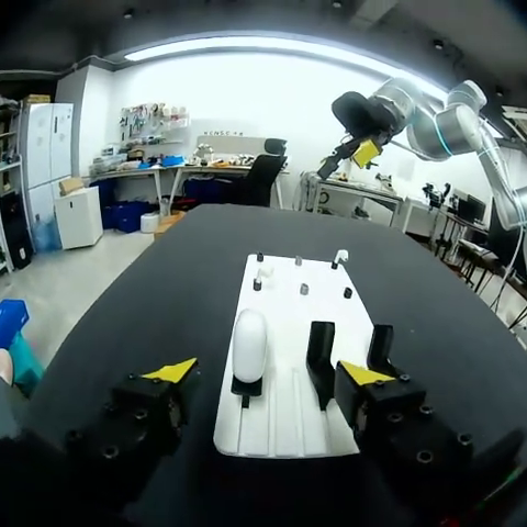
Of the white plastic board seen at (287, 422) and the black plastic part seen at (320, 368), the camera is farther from the black plastic part.
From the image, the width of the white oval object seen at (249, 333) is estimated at 22 mm.
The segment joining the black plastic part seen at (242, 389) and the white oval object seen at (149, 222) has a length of 2640 mm.
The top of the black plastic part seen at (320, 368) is 47 mm above the table.
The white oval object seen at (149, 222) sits 2310 mm from the camera.
